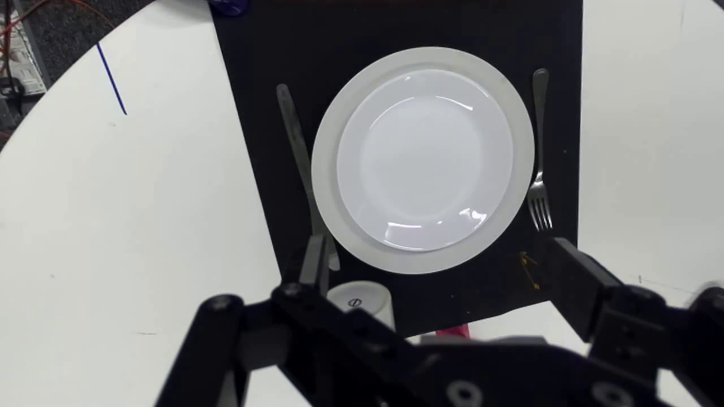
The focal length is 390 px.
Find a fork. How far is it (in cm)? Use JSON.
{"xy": [539, 208], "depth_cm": 46.9}
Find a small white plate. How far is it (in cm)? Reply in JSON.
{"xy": [426, 151], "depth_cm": 41.6}
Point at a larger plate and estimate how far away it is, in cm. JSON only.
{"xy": [391, 259], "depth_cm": 43.4}
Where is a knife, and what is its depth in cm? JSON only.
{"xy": [290, 117], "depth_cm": 39.4}
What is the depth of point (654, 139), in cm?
47.0
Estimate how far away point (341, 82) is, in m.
0.393
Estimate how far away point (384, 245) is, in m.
0.428
